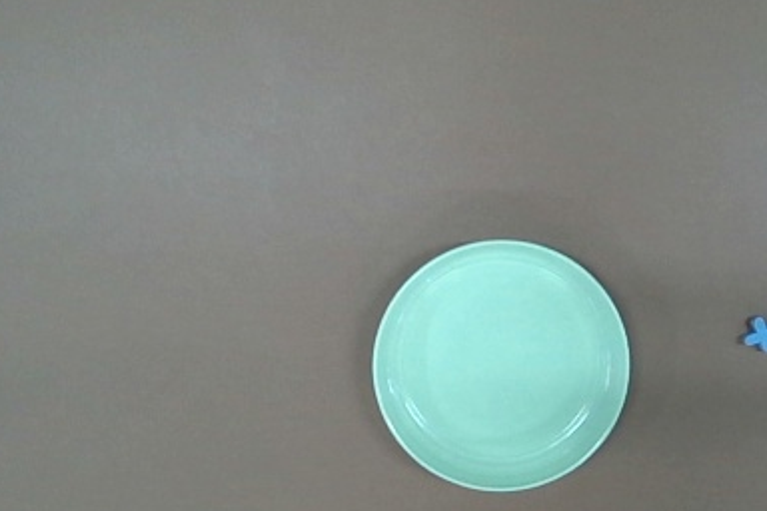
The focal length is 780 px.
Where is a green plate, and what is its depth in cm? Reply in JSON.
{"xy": [502, 346], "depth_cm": 62.2}
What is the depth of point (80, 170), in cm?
61.2
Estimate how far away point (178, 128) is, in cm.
60.7
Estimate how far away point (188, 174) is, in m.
0.61
